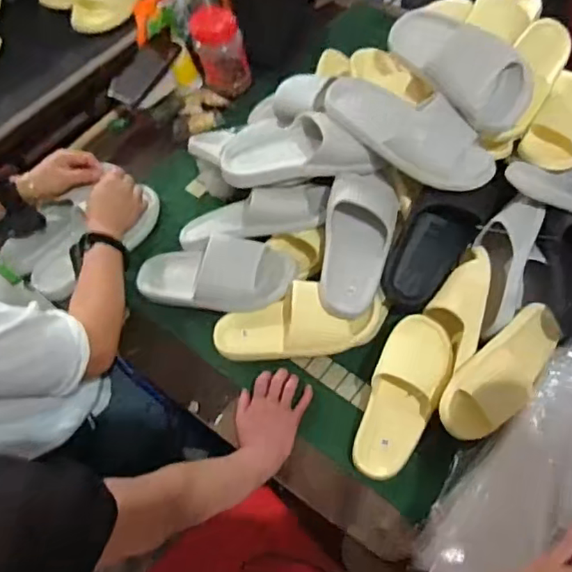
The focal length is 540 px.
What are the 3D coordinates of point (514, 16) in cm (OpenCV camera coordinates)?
(39.2, -44.4, 93.6)

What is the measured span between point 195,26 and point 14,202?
17.98 inches

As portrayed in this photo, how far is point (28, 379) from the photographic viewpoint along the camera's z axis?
0.740 meters

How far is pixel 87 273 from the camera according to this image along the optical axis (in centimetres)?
87.8

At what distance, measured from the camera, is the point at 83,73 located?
3.761ft

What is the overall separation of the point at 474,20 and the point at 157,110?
60.2 centimetres

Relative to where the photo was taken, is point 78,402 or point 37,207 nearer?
point 78,402

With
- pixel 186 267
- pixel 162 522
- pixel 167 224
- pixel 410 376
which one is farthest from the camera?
pixel 167 224

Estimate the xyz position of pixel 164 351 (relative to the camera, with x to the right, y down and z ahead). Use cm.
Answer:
(-18.2, 11.1, 89.1)

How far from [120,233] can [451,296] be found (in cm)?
55.2

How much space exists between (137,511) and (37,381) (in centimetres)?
30.9

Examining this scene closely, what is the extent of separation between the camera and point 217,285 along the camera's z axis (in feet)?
2.838

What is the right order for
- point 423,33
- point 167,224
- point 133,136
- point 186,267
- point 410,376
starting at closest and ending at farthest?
point 410,376
point 423,33
point 186,267
point 167,224
point 133,136

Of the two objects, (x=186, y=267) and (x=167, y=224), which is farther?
(x=167, y=224)

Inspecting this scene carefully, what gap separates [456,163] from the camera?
31.05 inches

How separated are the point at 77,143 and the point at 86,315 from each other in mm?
481

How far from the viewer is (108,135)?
3.790ft

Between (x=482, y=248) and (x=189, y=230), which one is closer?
(x=482, y=248)

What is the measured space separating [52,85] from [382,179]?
2.133 feet

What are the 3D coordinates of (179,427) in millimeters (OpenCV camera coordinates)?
(-187, 267, 1013)

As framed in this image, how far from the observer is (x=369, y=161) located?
848 mm

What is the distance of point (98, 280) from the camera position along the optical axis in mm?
853

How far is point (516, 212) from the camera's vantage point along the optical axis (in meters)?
0.775
